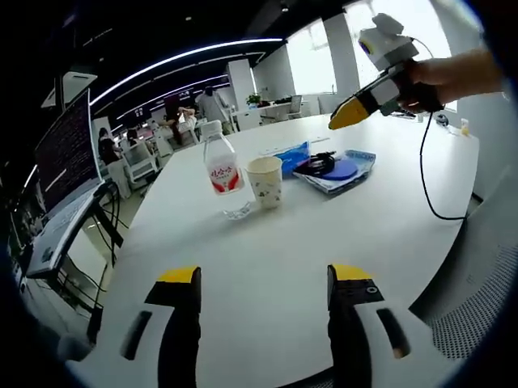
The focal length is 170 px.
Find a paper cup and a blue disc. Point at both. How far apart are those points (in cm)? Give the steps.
Paper cup: pixel (267, 174), depth ≈ 27.4 cm
Blue disc: pixel (346, 169), depth ≈ 37.1 cm
Difference across the image ≈ 19.1 cm
Depth difference = 37.1 - 27.4 = 9.7 cm
Straight-line distance = √(difference across the image² + depth difference²) = √(19.1² + 9.7²) = 21.4 cm
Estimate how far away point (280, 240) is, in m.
0.250
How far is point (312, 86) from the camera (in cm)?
348.9
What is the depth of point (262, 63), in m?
5.040
